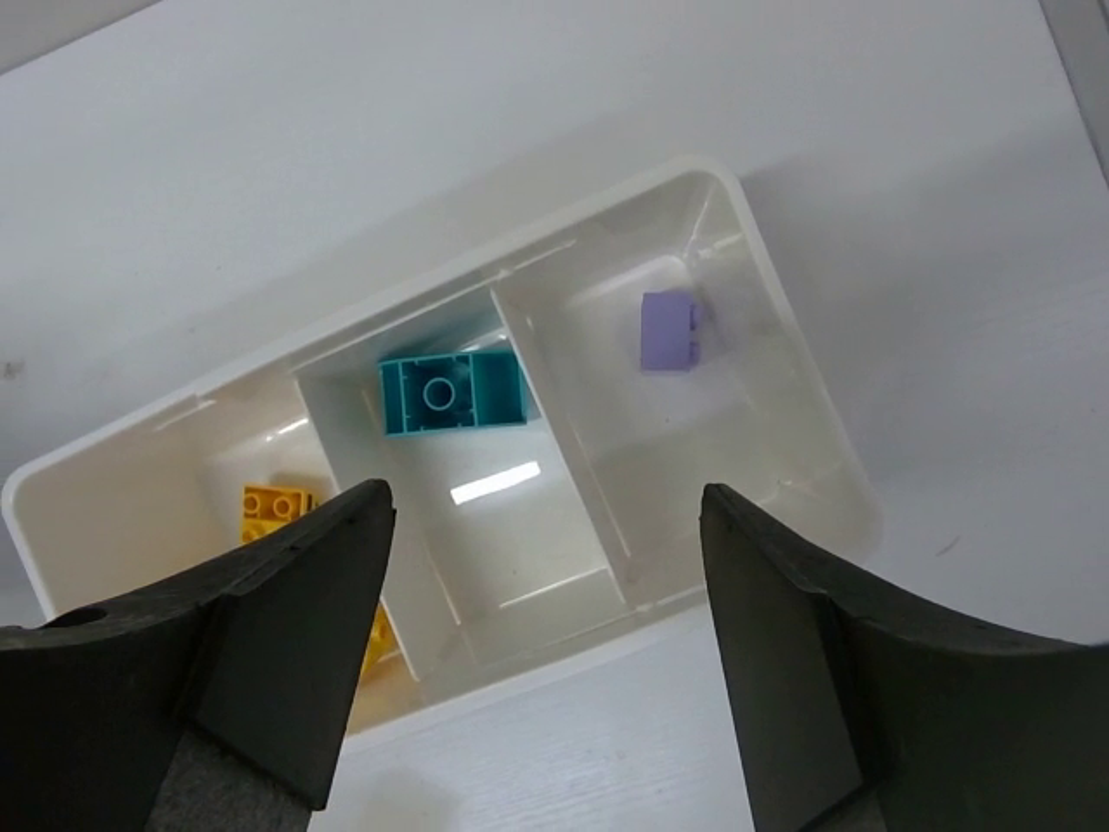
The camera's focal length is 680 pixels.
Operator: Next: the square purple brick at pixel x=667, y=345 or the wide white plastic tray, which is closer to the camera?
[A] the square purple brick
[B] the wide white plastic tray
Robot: A
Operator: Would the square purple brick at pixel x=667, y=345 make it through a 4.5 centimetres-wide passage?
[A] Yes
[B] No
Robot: A
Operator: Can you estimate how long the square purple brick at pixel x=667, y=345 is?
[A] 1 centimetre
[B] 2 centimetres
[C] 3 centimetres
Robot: C
